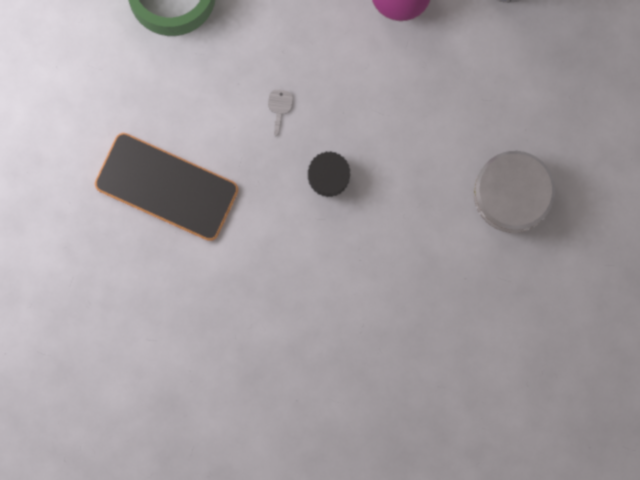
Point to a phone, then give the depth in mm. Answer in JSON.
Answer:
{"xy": [166, 186], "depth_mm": 2337}

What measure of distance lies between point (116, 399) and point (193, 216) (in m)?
0.211

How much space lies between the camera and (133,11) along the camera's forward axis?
92.04 inches

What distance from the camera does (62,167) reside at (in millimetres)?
2347

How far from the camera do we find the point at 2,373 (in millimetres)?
2319

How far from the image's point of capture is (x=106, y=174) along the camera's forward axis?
2338 mm

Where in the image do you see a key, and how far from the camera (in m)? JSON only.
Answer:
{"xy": [279, 105], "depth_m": 2.354}

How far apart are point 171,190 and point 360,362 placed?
0.897 feet

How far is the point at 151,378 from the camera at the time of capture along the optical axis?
2.320m

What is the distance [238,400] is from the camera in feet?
7.604

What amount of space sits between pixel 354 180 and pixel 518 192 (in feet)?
0.582

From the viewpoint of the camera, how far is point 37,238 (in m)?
2.338

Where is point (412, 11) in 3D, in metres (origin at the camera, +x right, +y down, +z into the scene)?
(0.098, -0.243, 2.321)

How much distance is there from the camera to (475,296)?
233.3 centimetres

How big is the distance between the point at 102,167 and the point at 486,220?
0.415 m

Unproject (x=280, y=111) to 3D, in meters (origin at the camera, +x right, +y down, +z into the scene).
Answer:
(-0.043, -0.139, 2.353)
